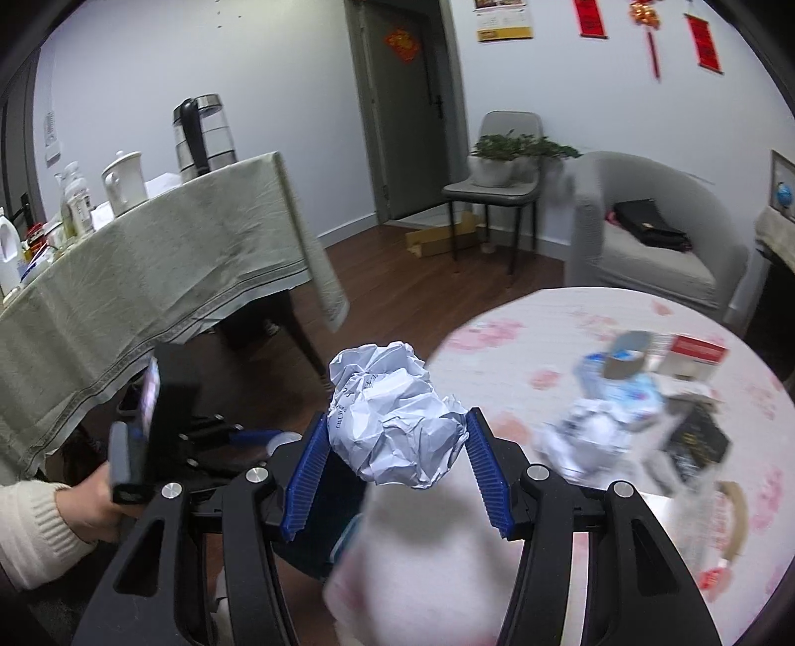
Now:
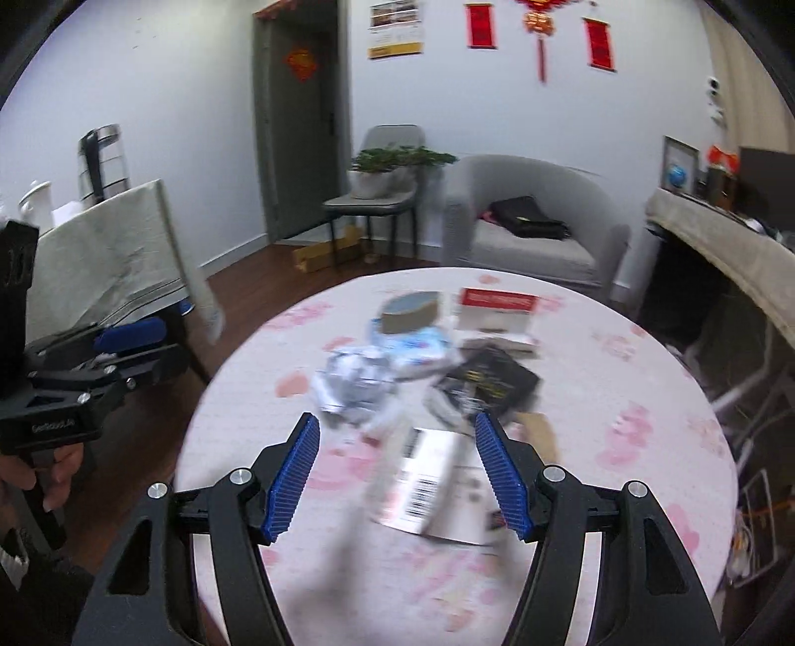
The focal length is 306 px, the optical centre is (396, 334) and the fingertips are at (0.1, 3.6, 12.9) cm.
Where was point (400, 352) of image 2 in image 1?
[625, 404]
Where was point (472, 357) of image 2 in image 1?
[686, 417]
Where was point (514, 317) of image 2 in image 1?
[704, 367]
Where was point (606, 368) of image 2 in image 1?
[758, 425]
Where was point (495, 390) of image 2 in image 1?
[705, 456]
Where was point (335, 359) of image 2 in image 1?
[582, 418]
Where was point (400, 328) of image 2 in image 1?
[620, 374]
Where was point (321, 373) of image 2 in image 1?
[554, 428]
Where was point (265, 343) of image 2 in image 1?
[456, 368]
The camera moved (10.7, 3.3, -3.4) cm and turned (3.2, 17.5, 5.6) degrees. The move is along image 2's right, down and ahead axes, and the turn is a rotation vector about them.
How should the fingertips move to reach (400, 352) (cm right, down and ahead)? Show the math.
Match in image 1: (625, 404)
Lens distortion: too large to triangulate
Depth by eye ≈ 24.3 cm
Right of the camera = (x − centre x) × depth / focal length = (400 − 396) × 24.3 / 306 = 0.3 cm
Down from the camera = (y − centre y) × depth / focal length = (352 − 334) × 24.3 / 306 = 1.4 cm
Offset = (right, down, depth) − fingertips = (0.3, 1.4, 24.3) − (0.1, 3.6, 12.9) = (0.2, -2.2, 11.4) cm
If I closed now, would that point be between the fingertips? no
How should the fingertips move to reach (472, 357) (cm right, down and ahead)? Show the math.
Match in image 1: (686, 417)
Lens distortion: too large to triangulate
Depth by eye ≈ 22.5 cm
Right of the camera = (x − centre x) × depth / focal length = (472 − 396) × 22.5 / 306 = 5.6 cm
Down from the camera = (y − centre y) × depth / focal length = (357 − 334) × 22.5 / 306 = 1.7 cm
Offset = (right, down, depth) − fingertips = (5.6, 1.7, 22.5) − (0.1, 3.6, 12.9) = (5.5, -1.9, 9.6) cm
If I closed now, would that point be between the fingertips? no
